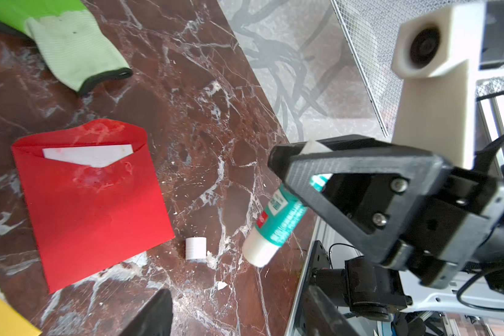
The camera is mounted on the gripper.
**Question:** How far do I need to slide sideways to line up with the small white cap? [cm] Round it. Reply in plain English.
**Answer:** The arm's lateral step to align the jaws with the small white cap is 5 cm to the left.

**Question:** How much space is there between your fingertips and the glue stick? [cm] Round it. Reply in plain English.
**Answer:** The glue stick is located 5 cm from the end effector's fingertips.

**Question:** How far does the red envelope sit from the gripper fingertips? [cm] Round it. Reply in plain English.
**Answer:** The gap between the jaw tips and the red envelope is about 16 cm.

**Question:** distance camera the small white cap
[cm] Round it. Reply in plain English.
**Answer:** The small white cap lies at roughly 23 cm from the camera.

